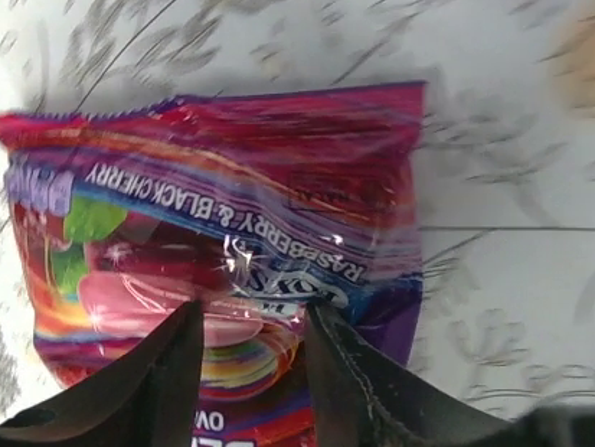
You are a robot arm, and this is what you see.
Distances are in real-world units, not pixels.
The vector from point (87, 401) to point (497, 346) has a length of 10.1 centimetres.
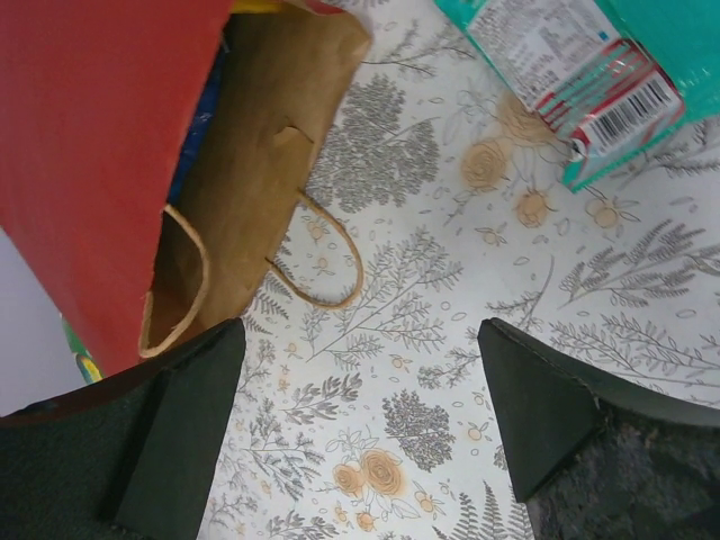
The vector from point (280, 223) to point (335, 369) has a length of 12.9 centimetres.
